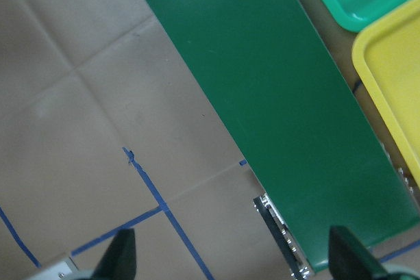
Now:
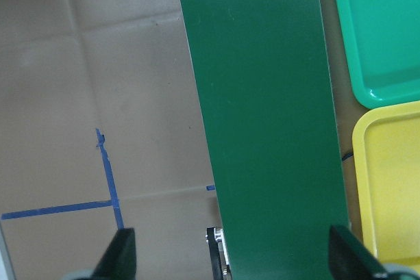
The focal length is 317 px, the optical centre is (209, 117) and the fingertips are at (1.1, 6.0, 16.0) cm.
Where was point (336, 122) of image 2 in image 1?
[332, 58]
